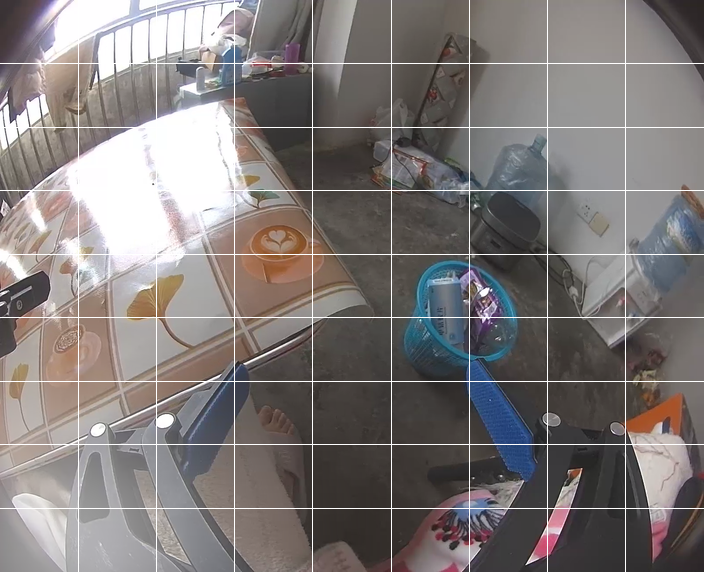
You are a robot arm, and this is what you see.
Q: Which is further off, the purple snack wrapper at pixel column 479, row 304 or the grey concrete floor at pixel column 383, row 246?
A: The grey concrete floor is further.
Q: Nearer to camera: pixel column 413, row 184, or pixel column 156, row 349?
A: Should be pixel column 156, row 349.
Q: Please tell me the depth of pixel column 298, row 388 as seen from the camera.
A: Its depth is about 57.6 cm.
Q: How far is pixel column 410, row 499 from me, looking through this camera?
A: Looks like 45.9 cm.
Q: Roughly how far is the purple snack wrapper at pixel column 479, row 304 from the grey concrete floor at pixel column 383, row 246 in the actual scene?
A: I get 43.7 cm.
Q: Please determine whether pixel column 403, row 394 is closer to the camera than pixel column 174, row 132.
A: no
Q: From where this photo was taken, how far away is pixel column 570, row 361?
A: About 75.4 cm.
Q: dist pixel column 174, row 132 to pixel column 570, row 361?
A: Just about 127.6 cm.
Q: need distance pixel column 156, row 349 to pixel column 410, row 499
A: It comes to 59.0 cm.
